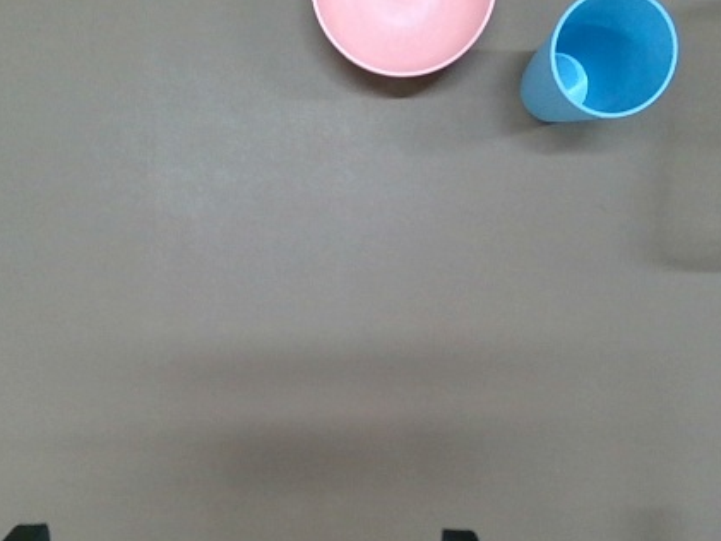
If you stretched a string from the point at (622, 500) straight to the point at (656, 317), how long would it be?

162mm

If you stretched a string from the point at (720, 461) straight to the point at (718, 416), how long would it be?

40mm

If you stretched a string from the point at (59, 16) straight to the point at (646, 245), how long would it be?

521mm

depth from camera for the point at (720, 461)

594mm

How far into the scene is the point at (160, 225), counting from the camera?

542mm

